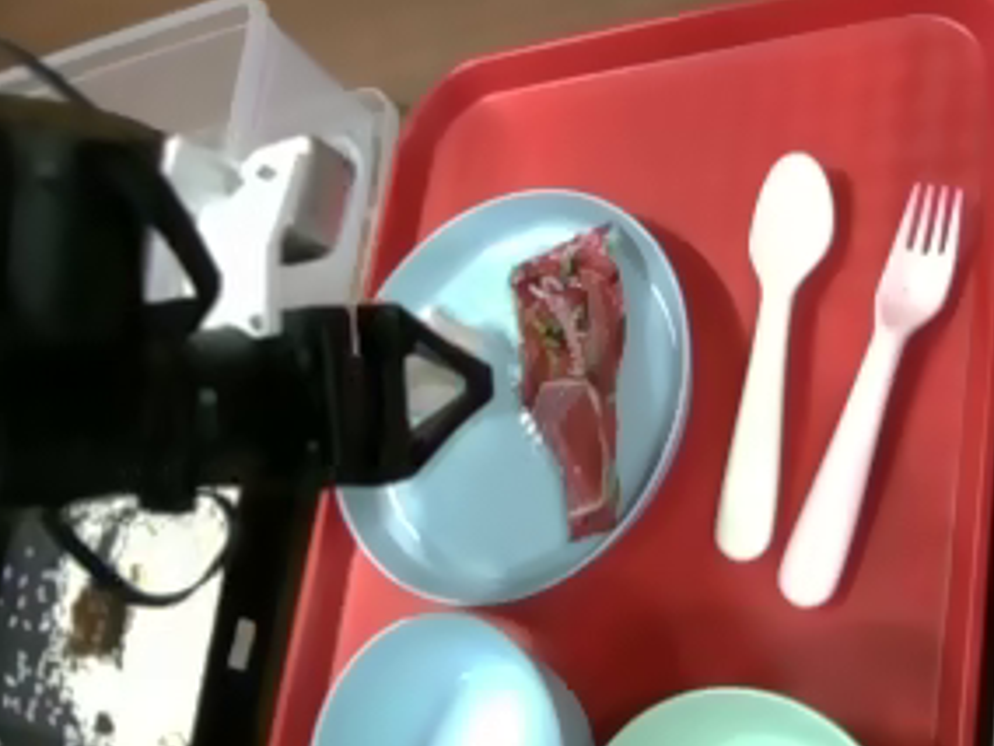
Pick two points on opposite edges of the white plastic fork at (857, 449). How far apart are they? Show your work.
Actual span ≈ 16.1 cm
Edges: (803, 607), (949, 187)
Span in pixels = √((949 − 803)² + (607 − 187)²) = 445 px
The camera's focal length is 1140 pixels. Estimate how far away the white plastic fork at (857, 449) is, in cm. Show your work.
Distance from the camera = focal length × actual span ÷ span in pixels = 1140 × 16.1 ÷ 445 = 41.2 cm
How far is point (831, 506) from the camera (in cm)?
40.2
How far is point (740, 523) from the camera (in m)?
0.42
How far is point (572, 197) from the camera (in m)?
0.49
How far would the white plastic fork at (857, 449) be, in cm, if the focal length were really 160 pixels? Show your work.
Distance from the camera = focal length × actual span ÷ span in pixels = 160 × 16.1 ÷ 445 = 5.8 cm
